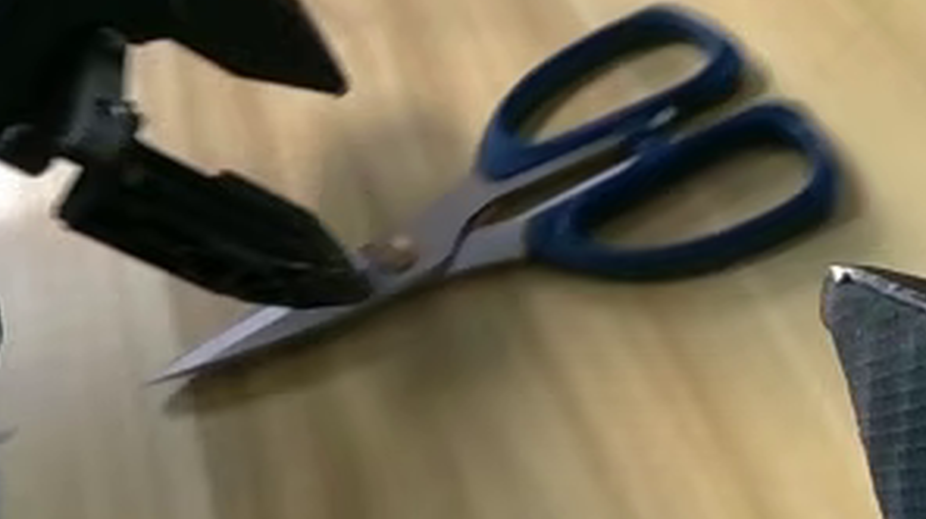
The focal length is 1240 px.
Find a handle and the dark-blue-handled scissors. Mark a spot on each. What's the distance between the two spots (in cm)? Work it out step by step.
Handle: pixel (655, 26), depth ~ 35.0 cm
Dark-blue-handled scissors: pixel (564, 182), depth ~ 32.9 cm
Gap across the image ~ 5.5 cm
Depth gap = 35.0 - 32.9 = 2.1 cm
Distance = sqrt(gap across the image**2 + depth gap**2) = sqrt(5.5**2 + 2.1**2) = 5.9 cm
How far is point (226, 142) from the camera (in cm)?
36.8
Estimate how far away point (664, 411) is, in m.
0.283
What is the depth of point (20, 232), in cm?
36.7
